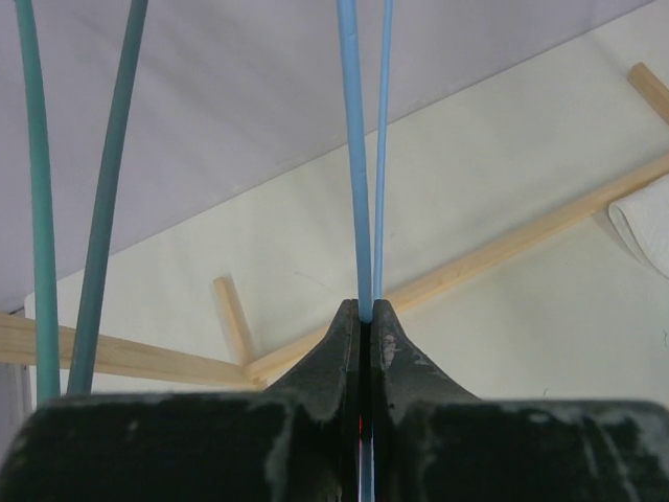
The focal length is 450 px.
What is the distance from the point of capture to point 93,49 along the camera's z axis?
1.341 feet

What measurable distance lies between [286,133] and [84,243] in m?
0.310

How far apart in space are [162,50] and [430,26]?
284 mm

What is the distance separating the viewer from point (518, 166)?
1.802ft

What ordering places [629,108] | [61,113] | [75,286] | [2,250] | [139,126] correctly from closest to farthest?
[61,113] < [139,126] < [629,108] < [2,250] < [75,286]

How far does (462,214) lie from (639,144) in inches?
9.06

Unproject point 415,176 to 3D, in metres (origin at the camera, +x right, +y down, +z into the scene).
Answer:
(0.106, -0.097, 0.584)

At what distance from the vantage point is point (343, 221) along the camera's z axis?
1.930ft

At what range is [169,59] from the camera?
1.439 ft

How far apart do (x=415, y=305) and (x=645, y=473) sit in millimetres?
502

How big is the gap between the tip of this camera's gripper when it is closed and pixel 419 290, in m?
0.358

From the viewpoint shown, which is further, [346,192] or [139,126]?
[346,192]

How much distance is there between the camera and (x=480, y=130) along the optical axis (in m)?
0.580

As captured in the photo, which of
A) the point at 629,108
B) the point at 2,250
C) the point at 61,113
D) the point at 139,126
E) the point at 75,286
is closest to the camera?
the point at 61,113

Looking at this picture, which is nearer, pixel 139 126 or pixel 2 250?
pixel 139 126

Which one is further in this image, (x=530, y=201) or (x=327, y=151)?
(x=327, y=151)

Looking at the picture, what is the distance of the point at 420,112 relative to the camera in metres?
0.614

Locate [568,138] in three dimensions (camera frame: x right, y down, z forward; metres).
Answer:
(0.294, -0.141, 0.543)

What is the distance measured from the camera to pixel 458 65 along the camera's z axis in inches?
22.49

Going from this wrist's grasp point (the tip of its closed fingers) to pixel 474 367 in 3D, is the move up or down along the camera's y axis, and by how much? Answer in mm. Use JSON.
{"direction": "down", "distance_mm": 109}

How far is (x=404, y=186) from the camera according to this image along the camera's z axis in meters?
0.583

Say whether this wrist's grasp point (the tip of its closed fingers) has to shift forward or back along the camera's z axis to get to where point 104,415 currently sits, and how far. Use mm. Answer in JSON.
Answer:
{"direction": "back", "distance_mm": 114}

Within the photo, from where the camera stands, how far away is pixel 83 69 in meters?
0.420

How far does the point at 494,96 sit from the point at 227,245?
0.412 metres

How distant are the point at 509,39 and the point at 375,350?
0.587 meters

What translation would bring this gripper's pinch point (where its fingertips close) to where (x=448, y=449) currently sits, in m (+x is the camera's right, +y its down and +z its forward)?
(-0.003, -0.005, -0.118)

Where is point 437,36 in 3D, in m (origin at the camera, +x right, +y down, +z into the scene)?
(0.121, -0.251, 0.518)
